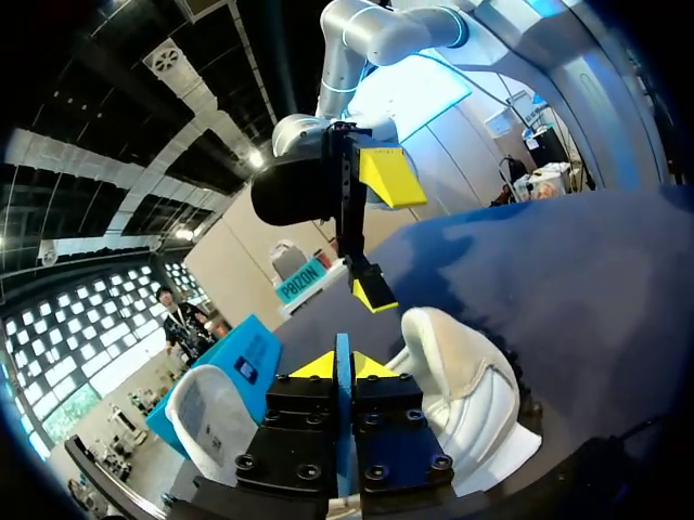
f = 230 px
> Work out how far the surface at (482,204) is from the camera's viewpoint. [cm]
221.4cm.
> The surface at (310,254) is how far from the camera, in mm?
2298mm.
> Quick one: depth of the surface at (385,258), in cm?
74.3cm.
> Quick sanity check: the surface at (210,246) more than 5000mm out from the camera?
Nope.
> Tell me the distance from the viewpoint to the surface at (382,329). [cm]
36.2cm.
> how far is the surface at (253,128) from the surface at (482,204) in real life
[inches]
219.8in.
